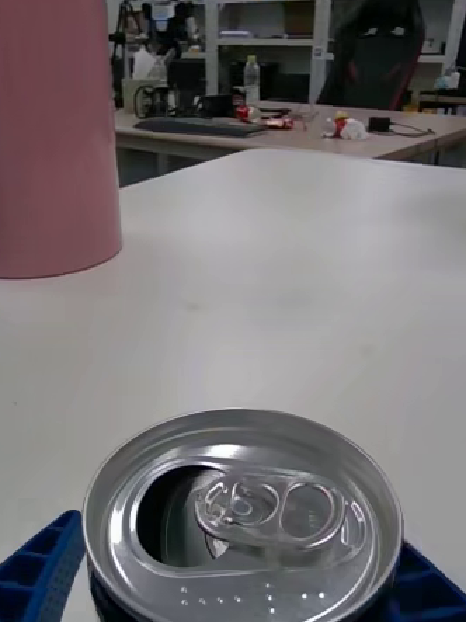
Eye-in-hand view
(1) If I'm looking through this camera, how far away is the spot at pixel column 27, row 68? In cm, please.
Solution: 39 centimeters
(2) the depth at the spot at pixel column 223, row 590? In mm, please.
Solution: 77 millimeters
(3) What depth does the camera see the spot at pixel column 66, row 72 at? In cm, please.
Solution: 41 centimeters
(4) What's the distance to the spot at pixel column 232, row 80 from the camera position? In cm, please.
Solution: 727 centimeters
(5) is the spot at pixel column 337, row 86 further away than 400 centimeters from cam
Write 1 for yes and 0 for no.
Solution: 0
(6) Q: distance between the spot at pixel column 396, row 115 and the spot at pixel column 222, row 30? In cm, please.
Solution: 573 centimeters
